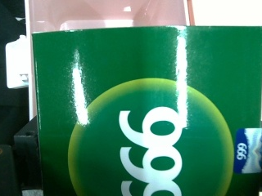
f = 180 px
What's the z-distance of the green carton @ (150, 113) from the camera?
0.063 m

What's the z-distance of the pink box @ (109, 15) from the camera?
0.296 m

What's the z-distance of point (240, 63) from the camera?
0.062 m

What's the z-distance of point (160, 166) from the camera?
0.065 m

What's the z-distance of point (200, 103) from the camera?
0.063 m

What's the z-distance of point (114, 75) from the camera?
0.061 m

